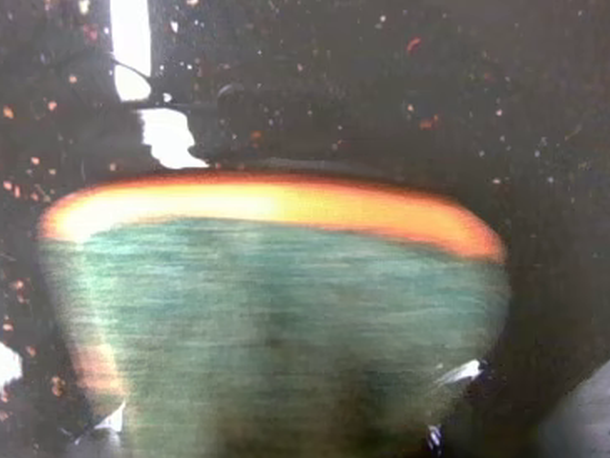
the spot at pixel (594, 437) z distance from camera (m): 0.102
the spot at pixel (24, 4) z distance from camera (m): 0.085
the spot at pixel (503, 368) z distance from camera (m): 0.099
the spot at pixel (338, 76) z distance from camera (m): 0.090
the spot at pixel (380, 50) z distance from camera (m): 0.090
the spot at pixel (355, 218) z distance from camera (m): 0.083
